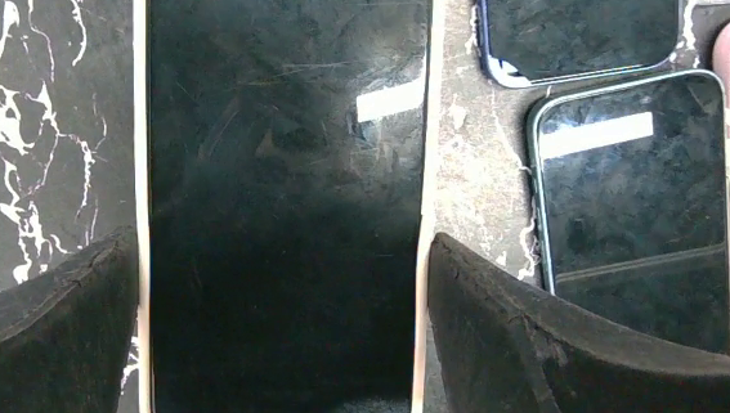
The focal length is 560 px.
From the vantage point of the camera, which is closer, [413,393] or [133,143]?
[413,393]

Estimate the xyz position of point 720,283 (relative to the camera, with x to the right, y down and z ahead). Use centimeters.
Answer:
(14.4, 3.1, 24.8)

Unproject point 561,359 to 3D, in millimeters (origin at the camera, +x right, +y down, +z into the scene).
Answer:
(25, 20, 77)

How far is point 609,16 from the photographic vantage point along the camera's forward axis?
0.691 feet

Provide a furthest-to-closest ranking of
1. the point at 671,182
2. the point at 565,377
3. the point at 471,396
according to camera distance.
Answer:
the point at 671,182
the point at 471,396
the point at 565,377

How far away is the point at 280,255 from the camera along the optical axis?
0.141m

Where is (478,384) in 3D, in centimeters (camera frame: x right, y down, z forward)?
(2.1, 3.3, 11.0)

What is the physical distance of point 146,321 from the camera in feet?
0.452

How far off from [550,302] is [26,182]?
204 mm

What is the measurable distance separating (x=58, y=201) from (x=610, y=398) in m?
0.214

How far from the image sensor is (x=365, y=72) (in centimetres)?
13.6

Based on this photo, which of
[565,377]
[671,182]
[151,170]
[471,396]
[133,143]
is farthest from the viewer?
[671,182]

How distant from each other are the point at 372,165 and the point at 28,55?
151 mm

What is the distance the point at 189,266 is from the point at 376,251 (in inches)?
1.87

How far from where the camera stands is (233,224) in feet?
0.453

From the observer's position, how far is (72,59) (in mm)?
200

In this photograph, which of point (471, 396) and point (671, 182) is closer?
point (471, 396)

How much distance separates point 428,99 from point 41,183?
0.165 metres

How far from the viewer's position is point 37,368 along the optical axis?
8.0cm

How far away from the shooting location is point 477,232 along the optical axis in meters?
0.237

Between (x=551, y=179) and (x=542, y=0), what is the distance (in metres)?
0.068

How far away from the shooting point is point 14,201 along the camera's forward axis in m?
0.213

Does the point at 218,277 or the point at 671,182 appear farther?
the point at 671,182
